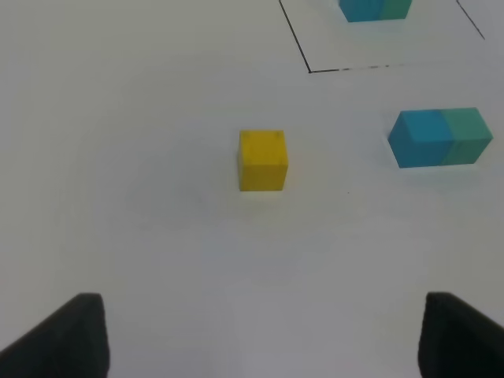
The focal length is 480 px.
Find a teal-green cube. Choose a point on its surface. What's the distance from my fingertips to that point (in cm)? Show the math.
Where the fingertips would meet: at (269, 308), depth ~ 12.4 cm
Teal-green cube: at (471, 133), depth ~ 45.6 cm
Forward = object depth - fingertip depth = 45.6 - 12.4 = 33.2 cm
Right of the fingertips ~ 20.0 cm
Down from the fingertips ~ -8.6 cm
Distance = sqrt(forward**2 + right**2 + down**2) = sqrt(33.2**2 + 20.0**2 + (-8.6)**2) = 39.7 cm
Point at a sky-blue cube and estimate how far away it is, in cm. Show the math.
Pixel: (420, 138)
Opposite edges: (388, 140), (452, 136)
Apparent span = sqrt((452 - 388)**2 + (140 - 136)**2) = 64 px
Real span ~ 6.2 cm
Depth = focal length * real span / apparent span = 480 * 6.2 / 64 = 46.5 cm
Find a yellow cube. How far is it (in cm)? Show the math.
Pixel: (263, 161)
Opposite edges: (263, 131), (263, 190)
Apparent span = 190 - 131 = 59 px
Real span ~ 5.5 cm
Depth = focal length * real span / apparent span = 480 * 5.5 / 59 = 44.7 cm
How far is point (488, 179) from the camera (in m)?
0.472
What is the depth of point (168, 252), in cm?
39.9
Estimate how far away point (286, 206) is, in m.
0.435
